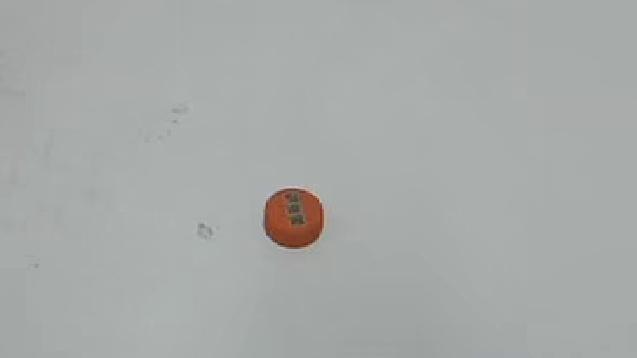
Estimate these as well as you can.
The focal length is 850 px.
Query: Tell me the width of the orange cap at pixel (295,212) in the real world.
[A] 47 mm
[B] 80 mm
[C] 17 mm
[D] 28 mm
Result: [D] 28 mm
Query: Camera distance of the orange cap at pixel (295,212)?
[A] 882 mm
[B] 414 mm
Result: [B] 414 mm
